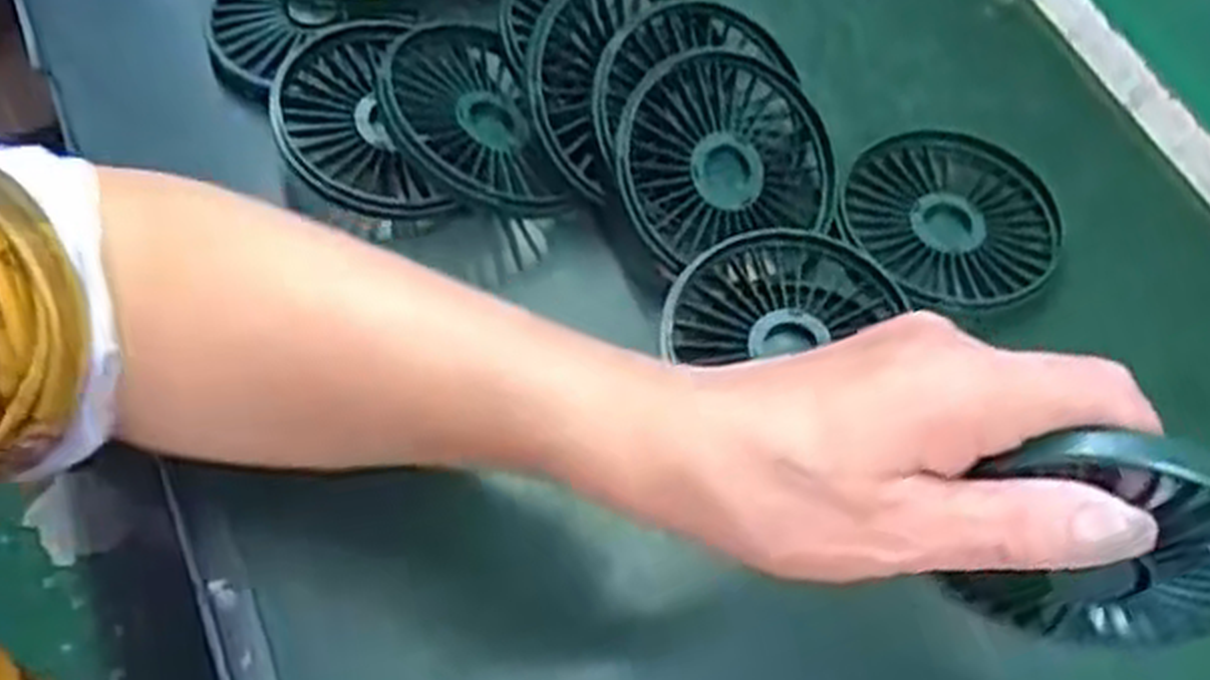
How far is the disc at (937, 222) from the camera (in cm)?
45.6
